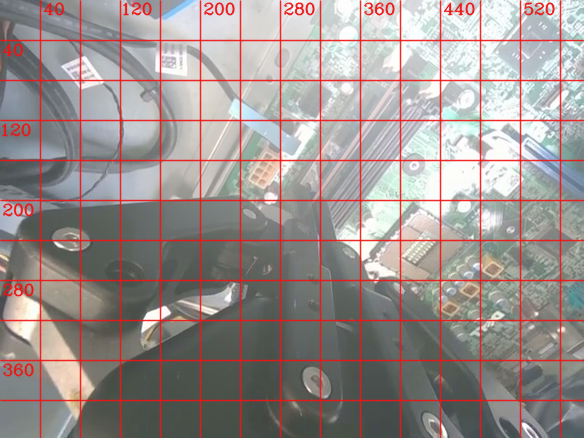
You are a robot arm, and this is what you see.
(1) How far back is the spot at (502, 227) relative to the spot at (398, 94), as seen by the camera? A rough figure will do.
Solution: 4 cm
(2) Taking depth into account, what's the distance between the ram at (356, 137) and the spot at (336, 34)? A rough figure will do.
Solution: 5 cm
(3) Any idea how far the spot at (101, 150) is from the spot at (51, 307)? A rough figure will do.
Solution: 16 cm
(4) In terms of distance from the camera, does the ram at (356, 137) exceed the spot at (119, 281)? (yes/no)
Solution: Yes
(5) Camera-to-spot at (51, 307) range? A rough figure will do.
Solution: 7 cm
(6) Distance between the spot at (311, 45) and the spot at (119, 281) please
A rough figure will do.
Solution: 14 cm
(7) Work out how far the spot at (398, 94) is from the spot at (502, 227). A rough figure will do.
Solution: 11 cm
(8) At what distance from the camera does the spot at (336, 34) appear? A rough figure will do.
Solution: 16 cm
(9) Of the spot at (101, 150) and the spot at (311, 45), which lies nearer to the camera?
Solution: The spot at (311, 45)
